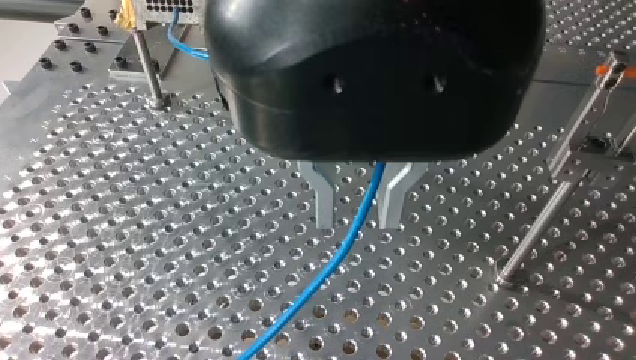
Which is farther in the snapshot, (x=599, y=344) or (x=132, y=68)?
(x=132, y=68)

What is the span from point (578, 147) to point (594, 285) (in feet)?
0.466

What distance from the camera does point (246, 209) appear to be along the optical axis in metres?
0.332

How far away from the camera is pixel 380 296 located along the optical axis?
29.3 centimetres

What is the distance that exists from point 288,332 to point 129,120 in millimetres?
232

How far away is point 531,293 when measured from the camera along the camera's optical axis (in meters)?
0.298

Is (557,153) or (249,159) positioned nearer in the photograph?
(557,153)

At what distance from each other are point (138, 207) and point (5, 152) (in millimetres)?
129

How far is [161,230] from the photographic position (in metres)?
0.319

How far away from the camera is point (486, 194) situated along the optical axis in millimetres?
350

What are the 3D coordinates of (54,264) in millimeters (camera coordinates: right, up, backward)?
(-175, -46, -299)

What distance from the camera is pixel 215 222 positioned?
32.4 centimetres

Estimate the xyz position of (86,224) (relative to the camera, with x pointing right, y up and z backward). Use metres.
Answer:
(-0.165, -0.021, -0.320)

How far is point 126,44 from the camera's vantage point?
44.5 cm

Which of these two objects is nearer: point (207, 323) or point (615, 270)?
point (207, 323)

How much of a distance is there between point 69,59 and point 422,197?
0.354 m

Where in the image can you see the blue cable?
(330,266)

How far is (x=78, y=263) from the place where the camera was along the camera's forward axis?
0.301 metres
